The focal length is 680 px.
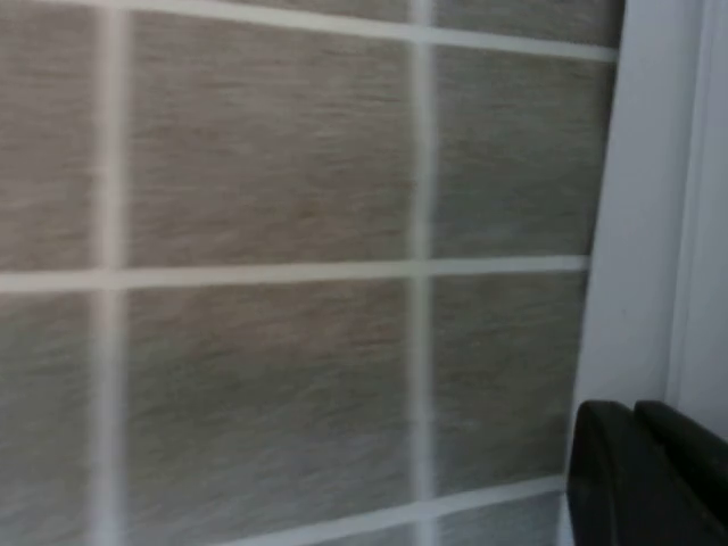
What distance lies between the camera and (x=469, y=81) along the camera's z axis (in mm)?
127

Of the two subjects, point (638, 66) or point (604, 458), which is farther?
point (638, 66)

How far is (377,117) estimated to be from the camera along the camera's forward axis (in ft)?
0.39

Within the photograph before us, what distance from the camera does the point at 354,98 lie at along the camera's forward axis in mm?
119

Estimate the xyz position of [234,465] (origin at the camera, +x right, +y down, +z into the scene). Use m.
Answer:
(-0.019, 0.029, 0.108)

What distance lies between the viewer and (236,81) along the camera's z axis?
11.1 centimetres

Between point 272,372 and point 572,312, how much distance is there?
0.195 feet

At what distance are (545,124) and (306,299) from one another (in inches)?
2.31

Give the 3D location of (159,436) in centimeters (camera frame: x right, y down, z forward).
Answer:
(-3.0, 2.3, 10.4)

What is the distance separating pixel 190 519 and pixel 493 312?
62 millimetres

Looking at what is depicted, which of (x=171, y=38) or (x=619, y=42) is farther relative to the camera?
(x=619, y=42)

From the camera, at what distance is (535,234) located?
0.428ft

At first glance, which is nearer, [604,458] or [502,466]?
[604,458]

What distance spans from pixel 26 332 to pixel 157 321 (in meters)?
0.02

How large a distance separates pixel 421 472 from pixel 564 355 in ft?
0.12

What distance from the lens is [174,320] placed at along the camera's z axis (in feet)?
0.35

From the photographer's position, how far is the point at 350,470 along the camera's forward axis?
0.11 meters

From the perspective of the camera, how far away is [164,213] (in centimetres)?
10.6

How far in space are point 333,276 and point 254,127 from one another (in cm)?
2.8

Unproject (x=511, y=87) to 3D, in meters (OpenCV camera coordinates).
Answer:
(0.029, -0.037, 0.130)

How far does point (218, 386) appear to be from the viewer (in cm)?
10.7
